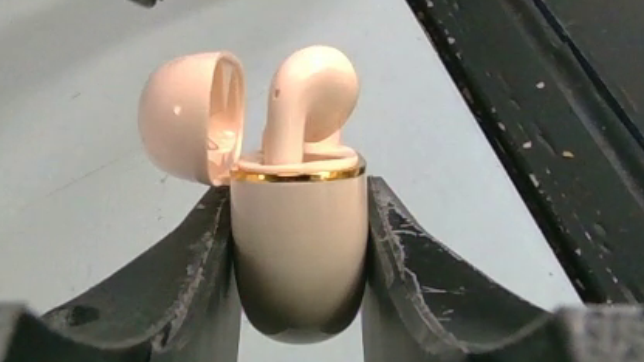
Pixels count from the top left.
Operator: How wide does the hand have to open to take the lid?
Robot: around 1.8 cm
